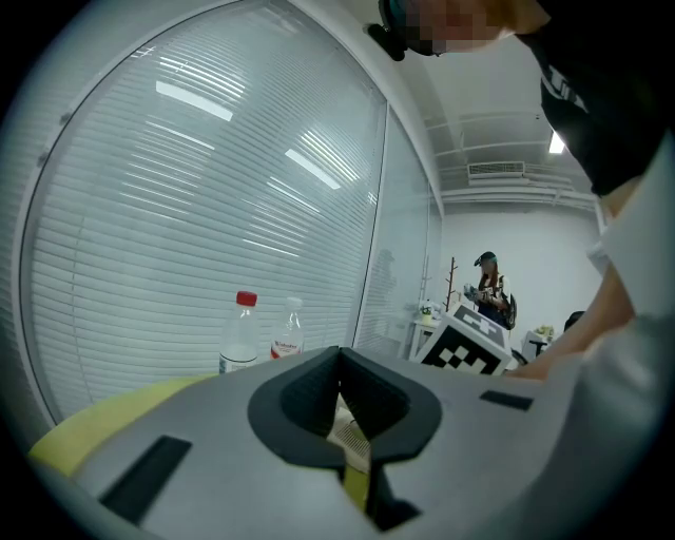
The surface at 312,186 has a depth from the camera of 49.8 cm.
The depth of the surface at 466,276 minus the depth of the surface at 299,234 comes out to 163.4 cm.
Seen from the camera, the surface at 265,328 lies further off than the surface at 201,232 by about 13.2 cm.
